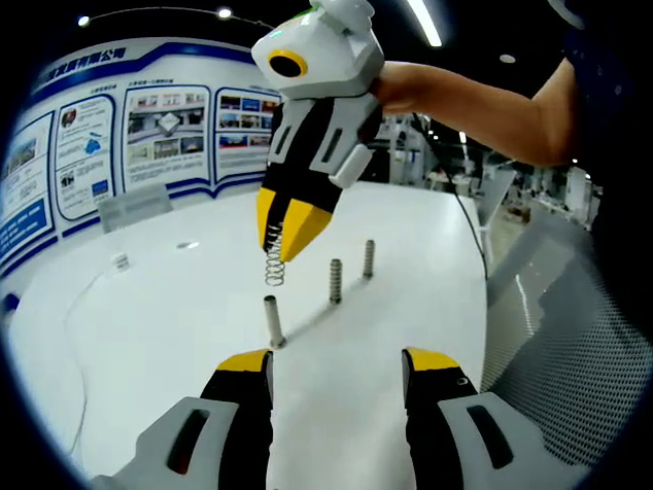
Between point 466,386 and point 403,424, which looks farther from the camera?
point 403,424

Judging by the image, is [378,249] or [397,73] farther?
[378,249]

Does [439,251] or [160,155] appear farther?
[160,155]

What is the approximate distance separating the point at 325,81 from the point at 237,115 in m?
2.471

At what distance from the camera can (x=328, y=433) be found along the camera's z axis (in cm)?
11.6

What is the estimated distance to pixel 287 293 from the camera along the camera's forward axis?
0.950 ft

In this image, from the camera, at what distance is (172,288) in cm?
28.2

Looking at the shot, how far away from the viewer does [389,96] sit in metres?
0.132

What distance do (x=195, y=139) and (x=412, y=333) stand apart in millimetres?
2329

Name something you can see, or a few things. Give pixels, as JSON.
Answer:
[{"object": "thin spring", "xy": [274, 264]}]

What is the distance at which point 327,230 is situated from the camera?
54.3 cm

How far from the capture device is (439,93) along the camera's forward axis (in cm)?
14.3

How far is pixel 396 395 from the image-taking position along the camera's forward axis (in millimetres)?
146

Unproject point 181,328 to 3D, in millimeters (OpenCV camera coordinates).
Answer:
(-175, 100, 207)

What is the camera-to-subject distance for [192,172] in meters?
1.794

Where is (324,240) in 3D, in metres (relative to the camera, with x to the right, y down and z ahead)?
(-0.003, -0.010, 0.478)

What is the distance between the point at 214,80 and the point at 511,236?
4.492 meters

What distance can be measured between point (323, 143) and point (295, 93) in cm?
5.3
